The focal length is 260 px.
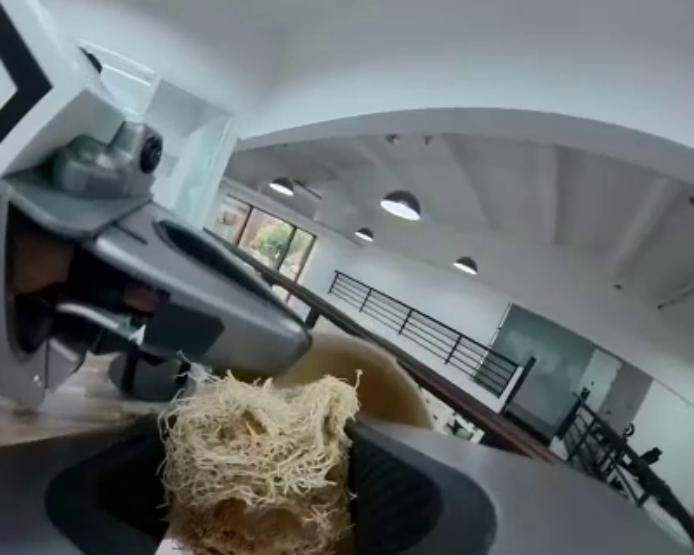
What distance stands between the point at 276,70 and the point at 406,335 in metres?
6.538

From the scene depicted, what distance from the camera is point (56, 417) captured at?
0.734m

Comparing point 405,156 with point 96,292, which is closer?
point 96,292

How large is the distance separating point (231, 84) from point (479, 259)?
611.1 centimetres

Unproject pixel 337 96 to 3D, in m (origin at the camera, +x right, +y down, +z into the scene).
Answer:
(-0.005, -1.366, 1.808)

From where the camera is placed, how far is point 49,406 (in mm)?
743

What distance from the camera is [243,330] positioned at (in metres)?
0.095

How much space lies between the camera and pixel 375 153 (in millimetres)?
4775

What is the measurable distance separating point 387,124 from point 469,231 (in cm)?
558.0

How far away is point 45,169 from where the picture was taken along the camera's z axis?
0.150 ft

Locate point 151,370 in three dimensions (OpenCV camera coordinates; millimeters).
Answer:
(-1336, 664, 1429)

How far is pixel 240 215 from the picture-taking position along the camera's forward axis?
6.386 meters

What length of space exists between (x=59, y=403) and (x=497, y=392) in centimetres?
733.5

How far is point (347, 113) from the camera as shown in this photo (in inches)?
66.33

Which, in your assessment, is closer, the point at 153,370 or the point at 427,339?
the point at 153,370

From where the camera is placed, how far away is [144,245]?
0.074 m

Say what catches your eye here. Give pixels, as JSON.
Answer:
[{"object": "scrubber", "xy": [259, 465]}]
